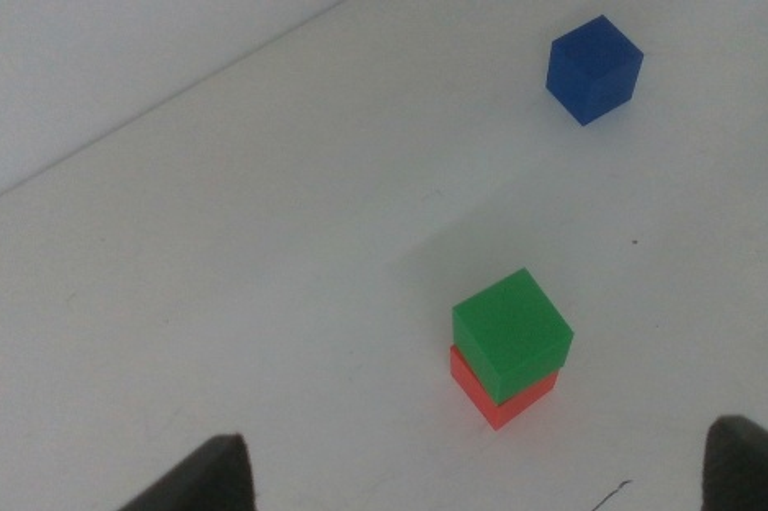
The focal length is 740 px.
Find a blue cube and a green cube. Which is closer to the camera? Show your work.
Blue cube: at (596, 59), depth ≈ 56.6 cm
Green cube: at (513, 334), depth ≈ 40.0 cm
Compare the depths: 40.0 < 56.6
Closer: green cube
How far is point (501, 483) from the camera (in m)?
0.471
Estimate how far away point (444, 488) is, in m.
0.471
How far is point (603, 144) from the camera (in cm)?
60.2
